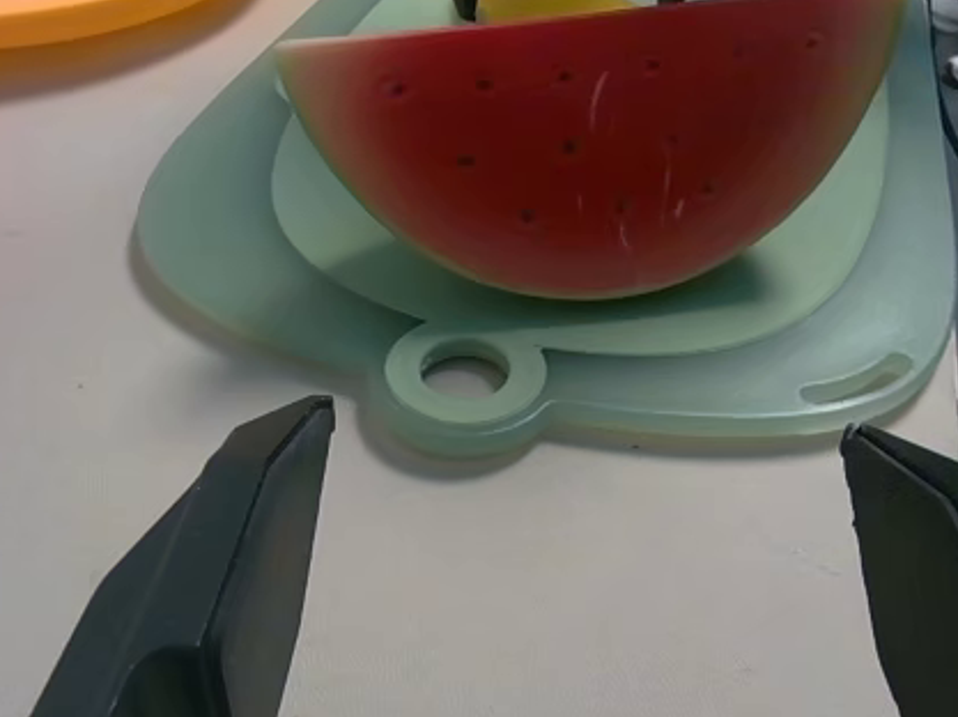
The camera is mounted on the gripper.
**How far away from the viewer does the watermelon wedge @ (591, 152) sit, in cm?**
The camera is 18.9cm from the watermelon wedge @ (591, 152).

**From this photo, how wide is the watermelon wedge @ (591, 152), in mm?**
That'd be about 58mm.

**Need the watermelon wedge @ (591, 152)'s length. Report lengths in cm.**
I'd guess 11.1cm.

